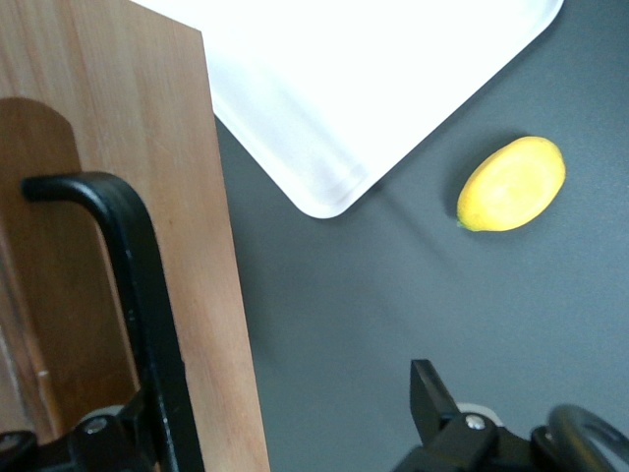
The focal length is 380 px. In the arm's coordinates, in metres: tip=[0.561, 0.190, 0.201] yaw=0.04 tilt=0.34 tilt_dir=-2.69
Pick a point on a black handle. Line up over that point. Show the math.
Black handle: pixel (148, 315)
Going straight down, the gripper lands at: (381, 233)
Offset right in the picture ≈ -0.026 m
Offset up in the picture ≈ 0.042 m (measured in the arm's xy plane; from this camera angle, the point appears below the landing spot)
Picture right, in the arm's axes = (cos(yaw), sin(yaw)) = (cos(0.04), sin(0.04)) = (0.999, 0.040)
Picture up, in the arm's axes = (-sin(yaw), cos(yaw)) = (-0.040, 0.999)
Move = offset right * picture right + offset up * picture up = -0.026 * (0.999, 0.040) + 0.042 * (-0.040, 0.999) = (-0.028, 0.041) m
Target = tip + move = (0.561, 0.190) + (-0.028, 0.041) = (0.533, 0.231) m
Length of the move = sqrt((-0.028)^2 + 0.041^2) = 0.050 m
Lined up before moving (within 0.02 m)? 0.050 >= 0.02, so no
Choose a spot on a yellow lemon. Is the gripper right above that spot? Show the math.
Yellow lemon: pixel (512, 185)
Going straight down, the gripper lands at: (381, 233)
Offset right in the picture ≈ 0.101 m
Offset up in the picture ≈ 0.053 m
Picture right, in the arm's axes = (cos(yaw), sin(yaw)) = (cos(0.04), sin(0.04)) = (0.999, 0.040)
Picture up, in the arm's axes = (-sin(yaw), cos(yaw)) = (-0.040, 0.999)
Move = offset right * picture right + offset up * picture up = 0.101 * (0.999, 0.040) + 0.053 * (-0.040, 0.999) = (0.099, 0.057) m
Target = tip + move = (0.561, 0.190) + (0.099, 0.057) = (0.660, 0.247) m
Length of the move = sqrt(0.099^2 + 0.057^2) = 0.114 m
Lined up (within 0.02 m)? 0.114 >= 0.02, so no
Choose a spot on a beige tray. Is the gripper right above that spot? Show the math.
Beige tray: pixel (373, 88)
Going straight down, the gripper lands at: (381, 233)
Offset right in the picture ≈ -0.007 m
Offset up in the picture ≈ 0.128 m
Picture right, in the arm's axes = (cos(yaw), sin(yaw)) = (cos(0.04), sin(0.04)) = (0.999, 0.040)
Picture up, in the arm's axes = (-sin(yaw), cos(yaw)) = (-0.040, 0.999)
Move = offset right * picture right + offset up * picture up = -0.007 * (0.999, 0.040) + 0.128 * (-0.040, 0.999) = (-0.012, 0.128) m
Target = tip + move = (0.561, 0.190) + (-0.012, 0.128) = (0.549, 0.318) m
Length of the move = sqrt((-0.012)^2 + 0.128^2) = 0.129 m
Lined up (within 0.02 m)? 0.129 >= 0.02, so no
